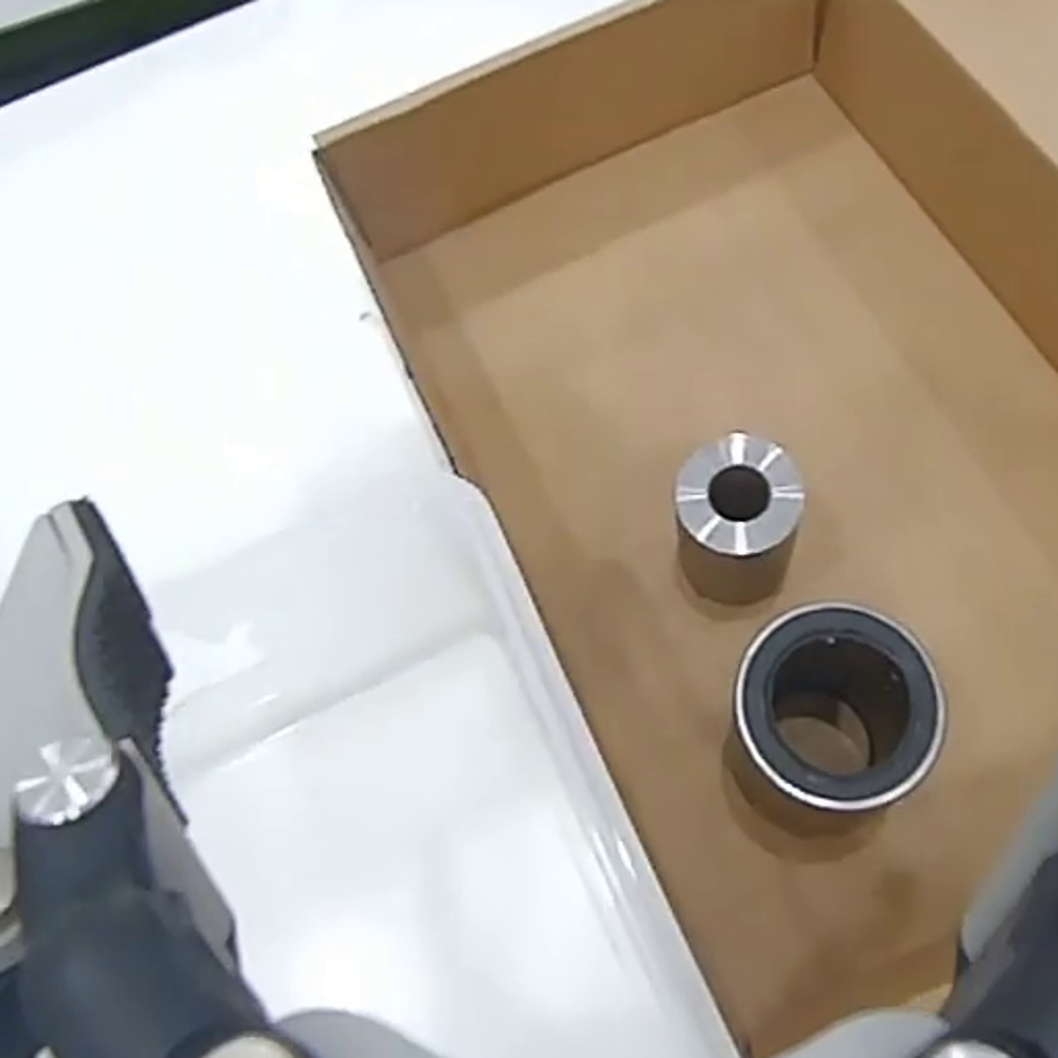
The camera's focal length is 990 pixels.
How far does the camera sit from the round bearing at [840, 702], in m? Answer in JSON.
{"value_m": 0.277}

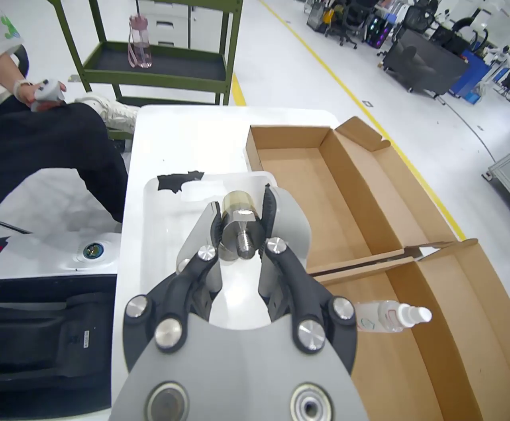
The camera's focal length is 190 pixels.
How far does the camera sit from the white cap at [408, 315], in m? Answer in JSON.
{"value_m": 0.198}

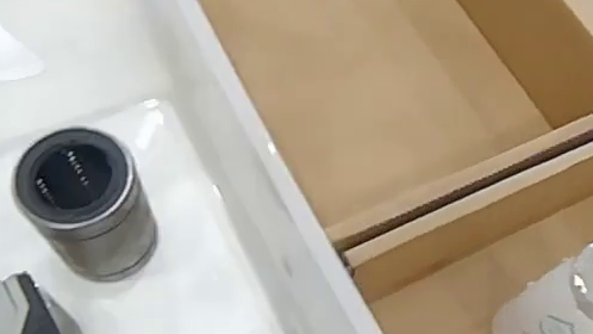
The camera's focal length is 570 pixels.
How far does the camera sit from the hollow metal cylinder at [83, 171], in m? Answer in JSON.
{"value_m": 0.263}

